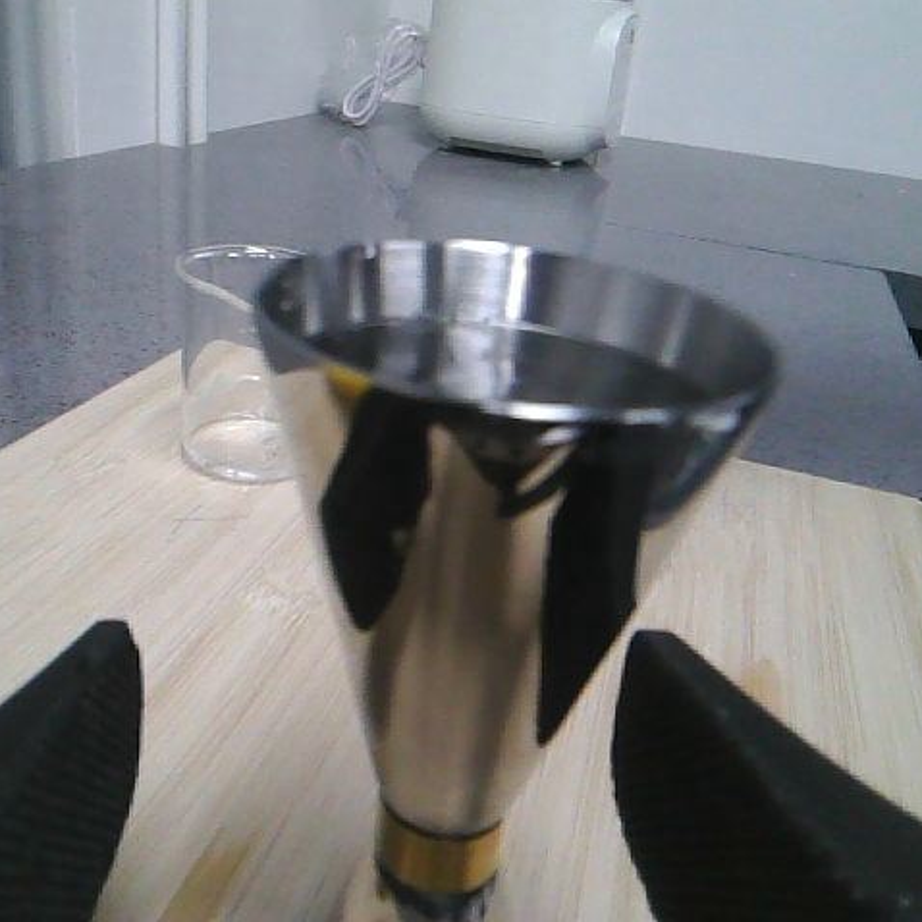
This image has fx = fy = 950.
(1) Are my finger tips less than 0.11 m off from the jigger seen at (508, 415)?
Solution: yes
